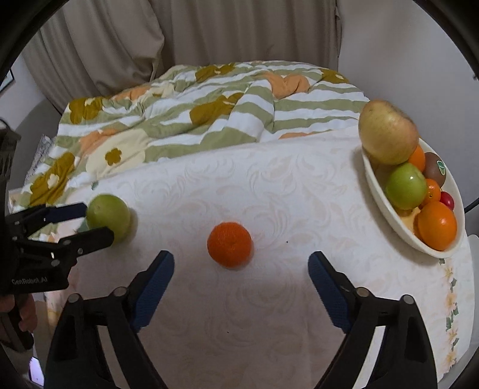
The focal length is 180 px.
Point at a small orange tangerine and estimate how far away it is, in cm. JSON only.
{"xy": [230, 244], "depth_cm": 13.5}
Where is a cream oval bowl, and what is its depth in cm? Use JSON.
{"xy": [386, 206], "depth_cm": 12.8}
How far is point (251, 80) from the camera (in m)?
0.684
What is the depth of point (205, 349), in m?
0.117
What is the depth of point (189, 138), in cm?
53.2
